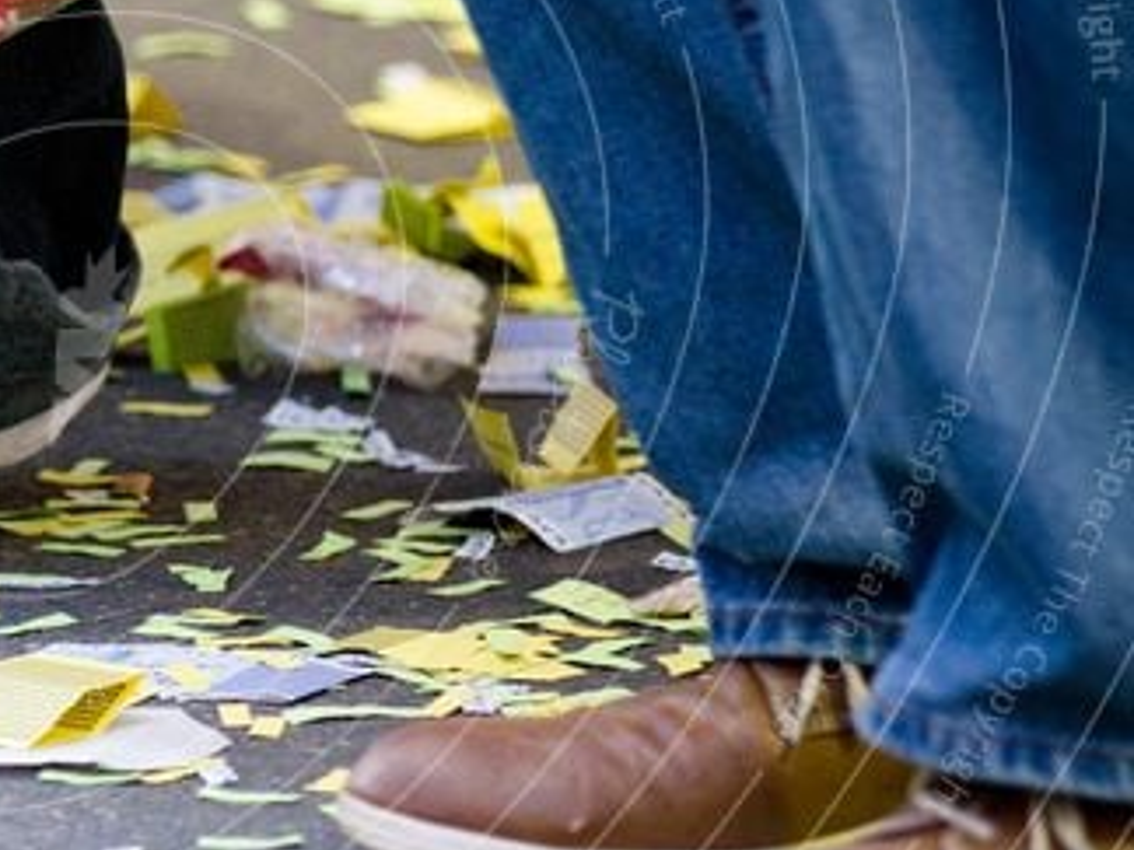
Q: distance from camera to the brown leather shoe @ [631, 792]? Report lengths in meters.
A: 2.05 meters
